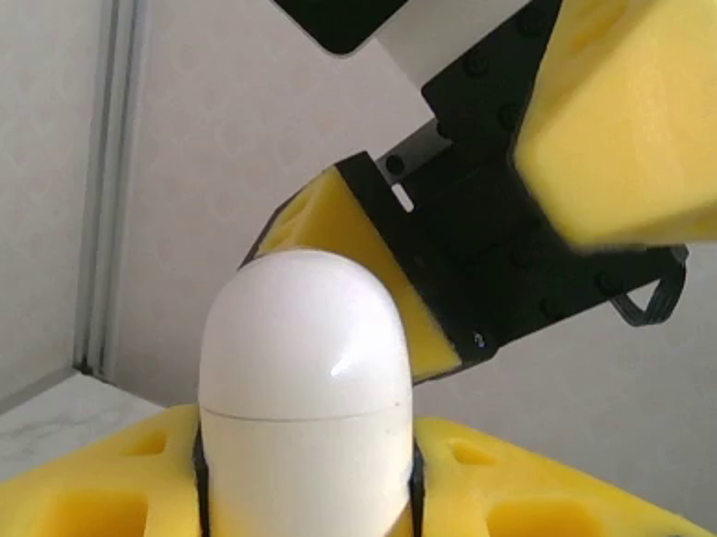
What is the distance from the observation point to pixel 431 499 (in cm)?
7.2

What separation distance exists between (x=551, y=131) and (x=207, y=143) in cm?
73.5

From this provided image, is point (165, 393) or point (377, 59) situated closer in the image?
point (377, 59)

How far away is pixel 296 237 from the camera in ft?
0.530

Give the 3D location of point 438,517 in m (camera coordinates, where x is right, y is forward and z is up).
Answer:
(0.007, 0.069, -0.023)

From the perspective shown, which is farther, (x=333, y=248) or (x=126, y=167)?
(x=126, y=167)

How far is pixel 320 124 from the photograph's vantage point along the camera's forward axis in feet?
2.427

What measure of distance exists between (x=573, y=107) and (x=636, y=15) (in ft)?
0.049

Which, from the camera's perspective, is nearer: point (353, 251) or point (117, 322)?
point (353, 251)

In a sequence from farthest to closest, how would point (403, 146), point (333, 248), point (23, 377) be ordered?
1. point (23, 377)
2. point (403, 146)
3. point (333, 248)

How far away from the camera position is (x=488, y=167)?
0.586 ft

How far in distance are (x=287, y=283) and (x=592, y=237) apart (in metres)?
0.041

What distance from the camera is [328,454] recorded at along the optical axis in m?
0.066

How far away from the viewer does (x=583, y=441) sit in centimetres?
73.2

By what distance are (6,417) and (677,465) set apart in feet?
2.157

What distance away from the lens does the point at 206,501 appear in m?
0.073

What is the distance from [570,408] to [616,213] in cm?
67.6

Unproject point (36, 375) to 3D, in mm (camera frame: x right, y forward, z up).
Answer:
(-379, 829, -126)

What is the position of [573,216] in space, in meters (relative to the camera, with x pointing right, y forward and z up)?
(0.026, 0.090, 0.006)

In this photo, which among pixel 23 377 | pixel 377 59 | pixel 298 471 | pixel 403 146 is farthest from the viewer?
pixel 23 377

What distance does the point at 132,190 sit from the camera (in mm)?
839

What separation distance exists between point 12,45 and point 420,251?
60.1 centimetres

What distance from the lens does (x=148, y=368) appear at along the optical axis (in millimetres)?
894
